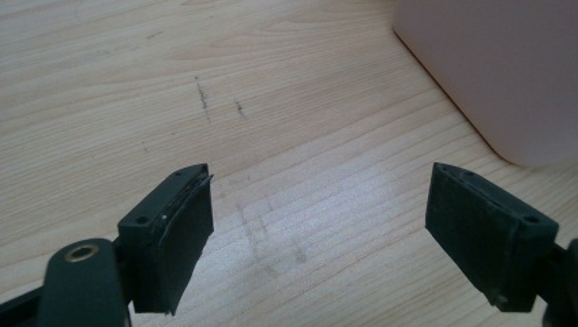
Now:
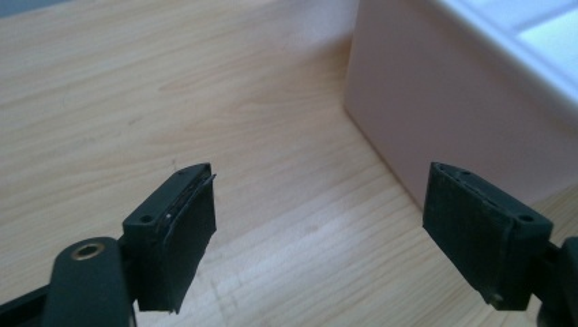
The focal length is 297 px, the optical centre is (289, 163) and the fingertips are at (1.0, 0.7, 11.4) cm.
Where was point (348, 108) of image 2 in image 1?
[398, 30]
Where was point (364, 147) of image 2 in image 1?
[416, 72]
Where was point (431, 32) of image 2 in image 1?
out of view
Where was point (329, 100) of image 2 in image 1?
[375, 21]
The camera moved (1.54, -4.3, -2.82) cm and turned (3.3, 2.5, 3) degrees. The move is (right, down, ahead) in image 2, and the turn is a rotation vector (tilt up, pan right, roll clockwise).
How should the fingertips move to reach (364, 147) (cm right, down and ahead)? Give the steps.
Match in image 1: (416, 72)
Lens distortion: small
With the camera's turn undone = (416, 72) rotated by (-3.3, -2.5, -3) degrees = (395, 86)
Parallax in y = 86 − 147 = -61 px
Pixels from centre = 86 − 163 = -77 px
Depth = (focal length × move down − pixels from centre × move ahead) / parallax = (297 × (-4.3) − (-77) × (-2.82)) / (-61) = (-1277.1 − 217.14) / (-61) = -1494.24 / (-61) = 24.5 cm
Right of the camera = (x − centre x) × depth / focal length = (364 − 289) × 24.5 / 297 = 6.2 cm
Down from the camera = (y − centre y) × depth / focal length = (147 − 163) × 24.5 / 297 = -1.3 cm
From the fingertips = (right, down, depth) − fingertips = (6.2, -1.3, 24.5) − (1.0, 0.7, 11.4) = (5.2, -2.0, 13.1) cm
Between the fingers? no
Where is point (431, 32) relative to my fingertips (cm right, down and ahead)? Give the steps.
Match in image 1: out of view, so can't triangulate
Depth by eye ≈ 13.7 cm
Right of the camera ≈ 6.6 cm
Down from the camera ≈ -6.2 cm
From the fingertips = (right, down, depth) − fingertips = (6.6, -6.2, 13.7) − (1.0, 0.7, 11.4) = (5.6, -6.9, 2.3) cm
Between the fingers? no
